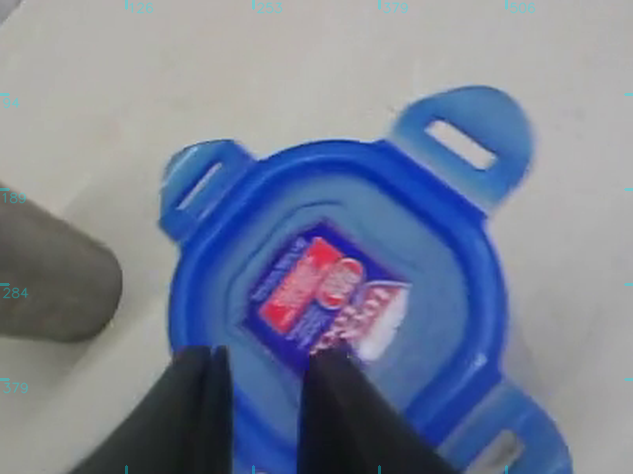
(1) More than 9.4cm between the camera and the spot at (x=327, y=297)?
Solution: Yes.
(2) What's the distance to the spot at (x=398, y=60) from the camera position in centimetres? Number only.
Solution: 39.3
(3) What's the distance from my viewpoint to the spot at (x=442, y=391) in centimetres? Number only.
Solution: 17.4
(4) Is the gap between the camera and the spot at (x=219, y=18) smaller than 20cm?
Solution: No.
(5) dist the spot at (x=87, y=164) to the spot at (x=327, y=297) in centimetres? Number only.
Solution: 30.8
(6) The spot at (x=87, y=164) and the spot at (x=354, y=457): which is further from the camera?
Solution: spot at (x=87, y=164)
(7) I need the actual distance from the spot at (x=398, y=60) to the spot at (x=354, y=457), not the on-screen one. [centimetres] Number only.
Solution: 33.0
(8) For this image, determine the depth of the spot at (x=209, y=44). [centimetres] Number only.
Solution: 44.5
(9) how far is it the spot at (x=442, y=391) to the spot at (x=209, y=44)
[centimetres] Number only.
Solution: 32.0
